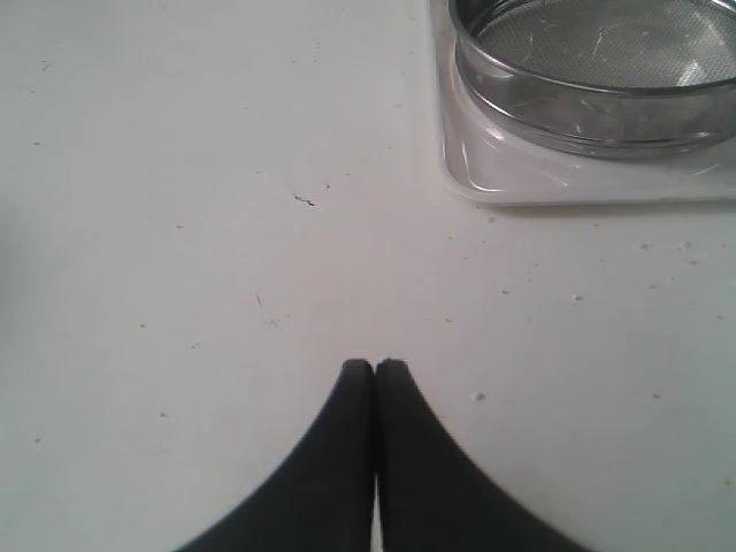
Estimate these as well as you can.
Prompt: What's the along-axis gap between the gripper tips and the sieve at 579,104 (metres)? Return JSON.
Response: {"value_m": 0.197}

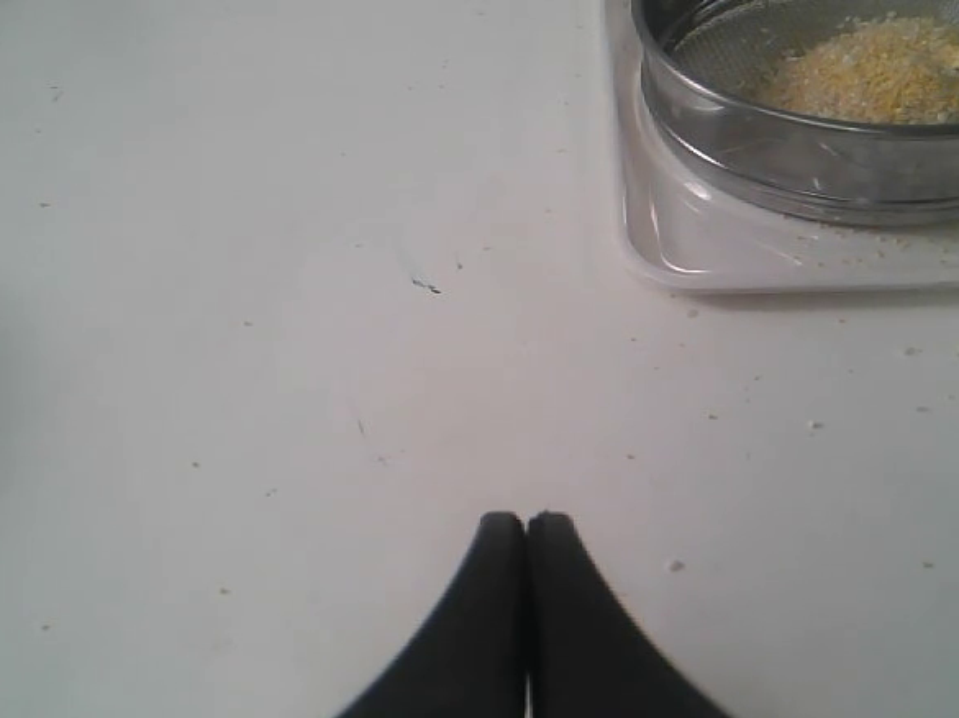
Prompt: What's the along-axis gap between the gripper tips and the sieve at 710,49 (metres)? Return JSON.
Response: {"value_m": 0.342}

